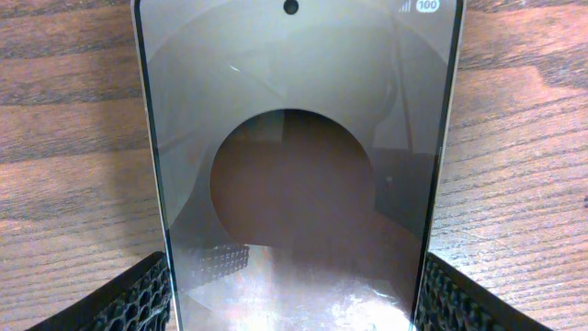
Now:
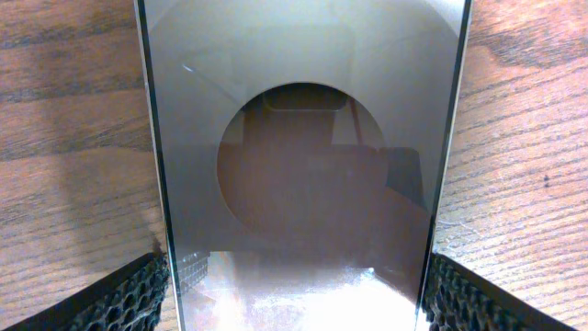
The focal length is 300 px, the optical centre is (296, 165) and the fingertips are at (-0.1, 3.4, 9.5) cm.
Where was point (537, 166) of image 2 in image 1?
[578, 186]
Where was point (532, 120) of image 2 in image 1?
[576, 141]
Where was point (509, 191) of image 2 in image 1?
[547, 209]
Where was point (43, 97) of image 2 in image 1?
[107, 99]
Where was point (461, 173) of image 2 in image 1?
[500, 189]
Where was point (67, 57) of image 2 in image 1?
[132, 62]
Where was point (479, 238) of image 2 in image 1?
[512, 254]
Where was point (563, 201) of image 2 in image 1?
out of view
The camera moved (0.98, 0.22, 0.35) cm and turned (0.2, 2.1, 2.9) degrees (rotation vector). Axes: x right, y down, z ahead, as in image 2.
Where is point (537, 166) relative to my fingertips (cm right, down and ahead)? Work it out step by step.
Same point in image 1: (578, 186)
Lens distortion: small
Corrected for the turn = (578, 186) rotated by (-0.2, -2.1, -2.9) degrees = (559, 173)
Disparity in x = 559 - 537 = 22 px
Pixels from centre = 559 - 296 = 263 px
Depth = (focal length * move right - pixels from centre * move ahead) / disparity = (300 * 0.98 - 263 * 0.35) / 22 = (294 - 92.05) / 22 = 201.95 / 22 = 9.2 cm
Right of the camera = (x - centre x) * depth / focal length = (537 - 296) * 9.2 / 300 = 7.4 cm
Down from the camera = (y - centre y) * depth / focal length = (166 - 165) * 9.2 / 300 = 0.0 cm
From the fingertips = (right, down, depth) - fingertips = (7.4, 0.0, 9.2) - (-0.1, 3.4, 9.5) = (7.5, -3.4, -0.3) cm
Between the fingers? no
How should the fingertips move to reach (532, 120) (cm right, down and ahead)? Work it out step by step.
Same point in image 1: (576, 141)
Lens distortion: small
Corrected for the turn = (576, 141) rotated by (-0.2, -2.1, -2.9) degrees = (555, 129)
Disparity in x = 555 - 532 = 23 px
Pixels from centre = 555 - 296 = 259 px
Depth = (focal length * move right - pixels from centre * move ahead) / disparity = (300 * 0.98 - 259 * 0.35) / 23 = (294 - 90.65) / 23 = 203.35 / 23 = 8.8 cm
Right of the camera ~ 7.1 cm
Down from the camera ~ -1.3 cm
From the fingertips = (right, down, depth) - fingertips = (7.1, -1.3, 8.8) - (-0.1, 3.4, 9.5) = (7.2, -4.7, -0.7) cm
Between the fingers? no
